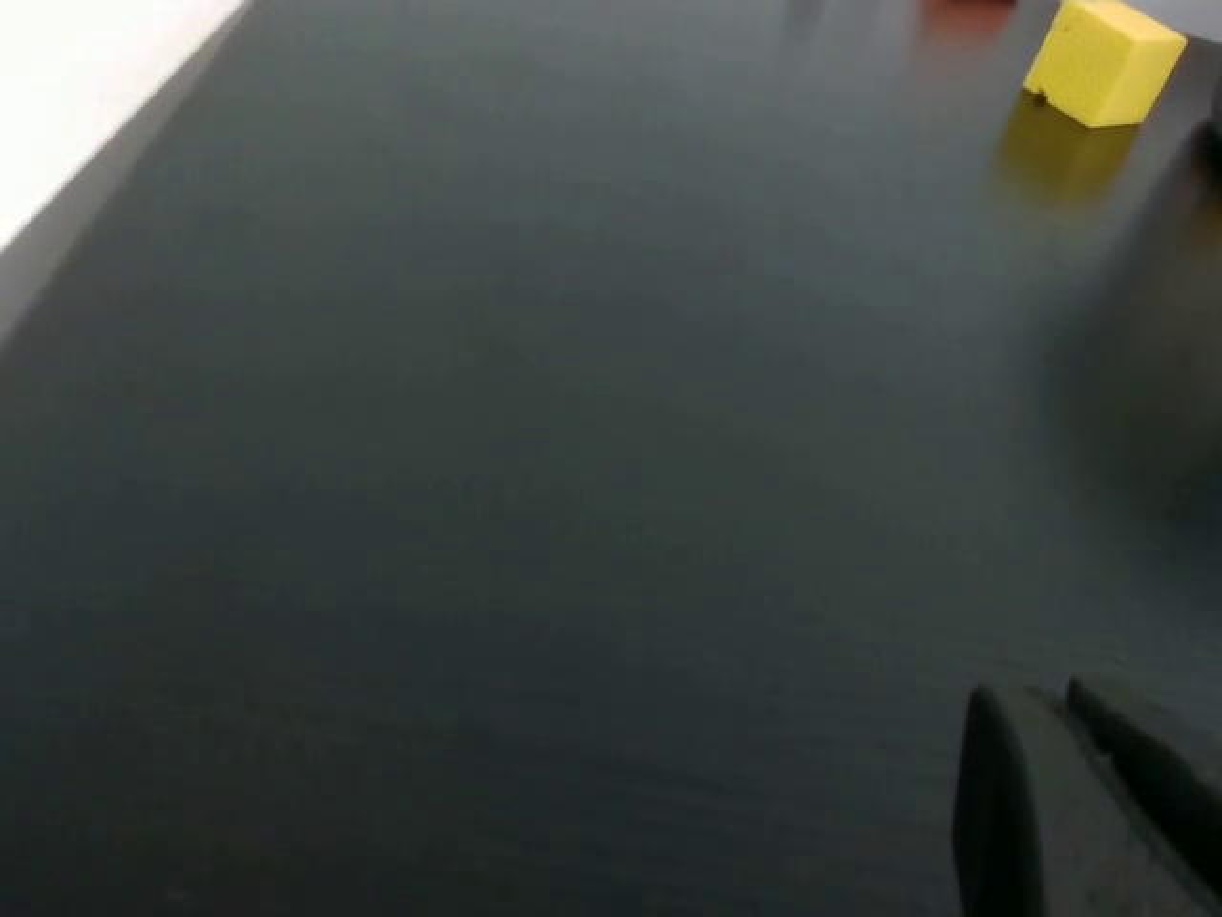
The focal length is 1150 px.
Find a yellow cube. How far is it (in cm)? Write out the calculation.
Location: (1106, 58)
Endpoints: (1047, 34), (1158, 93)
Apparent size = sqrt((1158 - 1047)^2 + (93 - 34)^2) = 126 px
Real size ≈ 4.8 cm
Depth = focal length * real size / apparent size = 1150 * 4.8 / 126 = 43.8 cm
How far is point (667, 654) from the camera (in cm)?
19.0
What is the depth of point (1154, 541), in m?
0.246
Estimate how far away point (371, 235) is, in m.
0.270
